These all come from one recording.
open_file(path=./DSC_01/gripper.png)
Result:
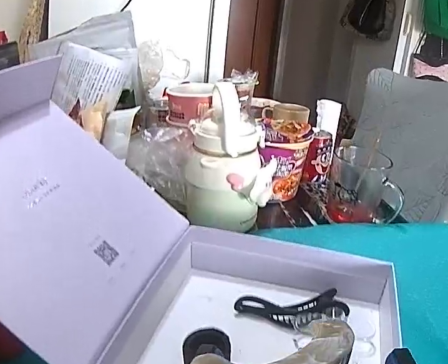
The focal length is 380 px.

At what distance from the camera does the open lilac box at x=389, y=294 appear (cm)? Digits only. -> 33
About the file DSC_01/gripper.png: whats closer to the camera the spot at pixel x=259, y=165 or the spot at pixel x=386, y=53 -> spot at pixel x=259, y=165
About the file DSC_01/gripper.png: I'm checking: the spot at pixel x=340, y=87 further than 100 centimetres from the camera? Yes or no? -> Yes.
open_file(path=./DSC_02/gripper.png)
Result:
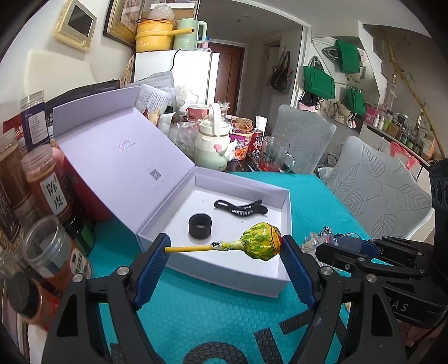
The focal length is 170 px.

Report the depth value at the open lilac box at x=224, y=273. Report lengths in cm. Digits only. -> 21
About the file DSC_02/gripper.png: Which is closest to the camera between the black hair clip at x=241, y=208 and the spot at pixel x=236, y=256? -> spot at pixel x=236, y=256
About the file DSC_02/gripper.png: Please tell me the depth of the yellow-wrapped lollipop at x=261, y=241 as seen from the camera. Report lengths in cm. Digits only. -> 10
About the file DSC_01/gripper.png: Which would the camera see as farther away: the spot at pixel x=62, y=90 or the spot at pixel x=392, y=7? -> spot at pixel x=392, y=7
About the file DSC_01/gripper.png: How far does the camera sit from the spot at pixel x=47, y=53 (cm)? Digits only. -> 59
